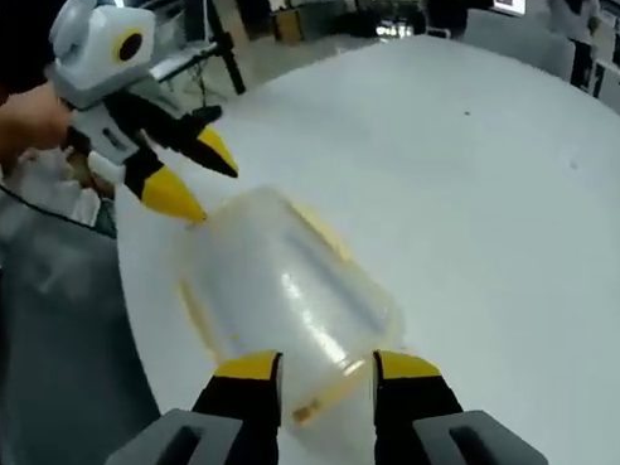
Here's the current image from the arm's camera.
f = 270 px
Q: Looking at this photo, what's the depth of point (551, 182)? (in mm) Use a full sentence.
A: The depth at point (551, 182) is 249 mm.
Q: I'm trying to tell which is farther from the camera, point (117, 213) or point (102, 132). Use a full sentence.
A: Ranking point (117, 213) and point (102, 132) by depth, the farther comes out as point (117, 213).
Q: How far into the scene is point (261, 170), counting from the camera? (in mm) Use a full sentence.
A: The camera is separated from point (261, 170) by 375 mm.
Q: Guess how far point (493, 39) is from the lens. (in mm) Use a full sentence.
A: The z-distance from the camera to point (493, 39) is 610 mm.
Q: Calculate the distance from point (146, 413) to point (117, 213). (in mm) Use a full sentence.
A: A straight line from point (146, 413) to point (117, 213) would be 366 mm long.
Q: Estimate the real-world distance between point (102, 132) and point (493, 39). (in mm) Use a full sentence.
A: The actual distance between point (102, 132) and point (493, 39) is close to 1137 mm.
